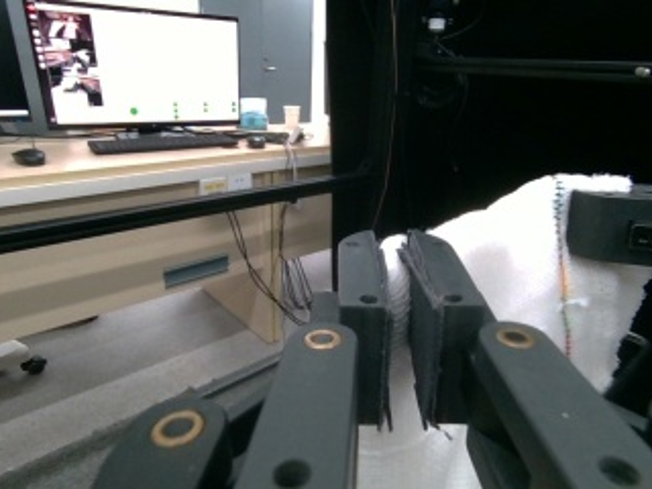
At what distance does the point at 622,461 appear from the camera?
3.8cm

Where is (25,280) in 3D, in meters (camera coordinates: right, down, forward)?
(-0.749, 0.089, 1.129)

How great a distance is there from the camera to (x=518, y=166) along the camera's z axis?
115.9cm

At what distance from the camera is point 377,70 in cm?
121.6

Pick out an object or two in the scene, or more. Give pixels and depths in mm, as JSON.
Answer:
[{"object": "cloth", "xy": [522, 253], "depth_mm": 159}]

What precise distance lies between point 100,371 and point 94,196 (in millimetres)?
703

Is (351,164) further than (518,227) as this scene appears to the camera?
Yes

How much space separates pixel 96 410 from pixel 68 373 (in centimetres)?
23.7

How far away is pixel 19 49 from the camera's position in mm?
1269

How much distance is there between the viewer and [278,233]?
5.066 ft

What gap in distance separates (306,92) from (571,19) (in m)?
4.558

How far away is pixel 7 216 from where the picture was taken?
102.9 cm

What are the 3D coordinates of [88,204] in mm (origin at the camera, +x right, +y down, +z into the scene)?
(-592, -99, 1127)

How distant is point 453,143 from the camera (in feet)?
4.263

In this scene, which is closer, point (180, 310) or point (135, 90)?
point (135, 90)

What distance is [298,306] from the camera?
1.804 metres

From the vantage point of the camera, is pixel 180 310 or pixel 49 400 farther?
pixel 180 310

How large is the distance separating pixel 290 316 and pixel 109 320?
74.1 cm
